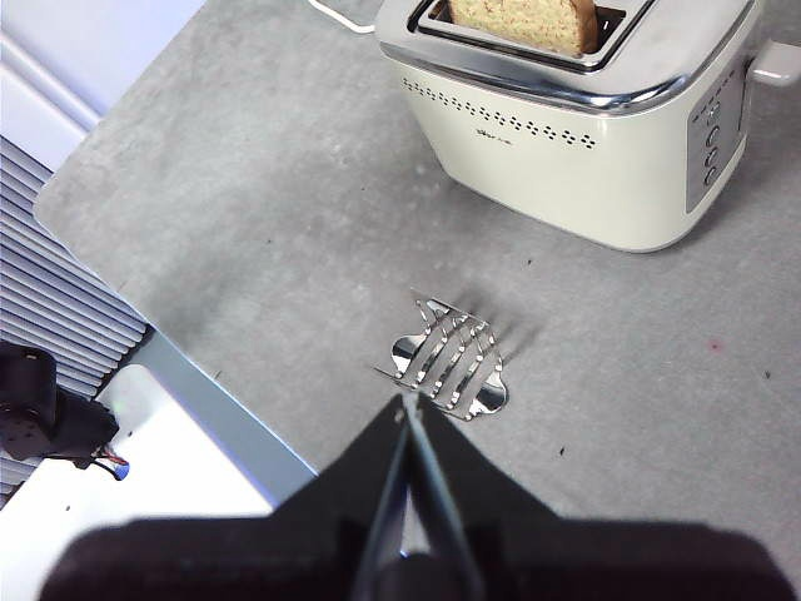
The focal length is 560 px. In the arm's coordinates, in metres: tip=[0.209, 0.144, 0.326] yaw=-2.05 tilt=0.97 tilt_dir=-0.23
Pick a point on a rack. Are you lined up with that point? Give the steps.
Rack: at (451, 357)
Spot straight below the gripper: (563, 582)
Gap right in the image ≈ -0.070 m
Gap up in the image ≈ 0.171 m
Image right, in the arm's axes = (cos(yaw), sin(yaw)) = (cos(-2.05), sin(-2.05)) = (-0.461, -0.887)
Image up, in the arm's axes = (-sin(yaw), cos(yaw)) = (0.887, -0.461)
Move = gap right × image right + gap up × image up = -0.070 × (-0.461, -0.887) + 0.171 × (0.887, -0.461) = (0.184, -0.017) m
Target = tip + move = (0.209, 0.144) + (0.184, -0.017) = (0.393, 0.127) m
Distance to move = √(0.184² + (-0.017)²) = 0.185 m
Lined up (within 0.02 m)? 0.185 ≥ 0.02, so no
